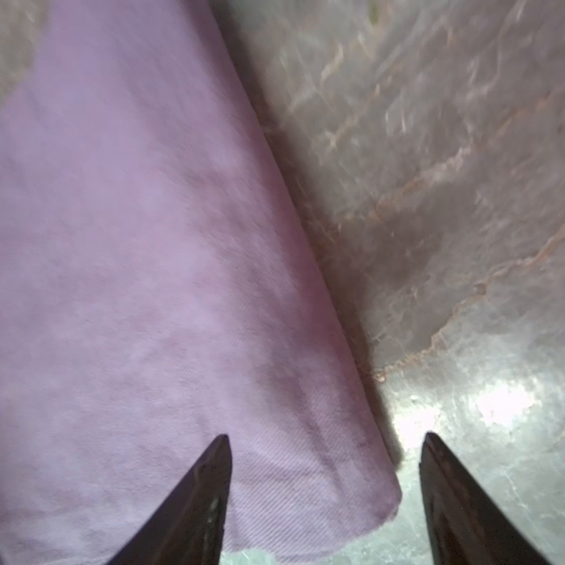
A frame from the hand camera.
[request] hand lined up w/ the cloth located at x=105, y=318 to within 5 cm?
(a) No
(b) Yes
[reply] a
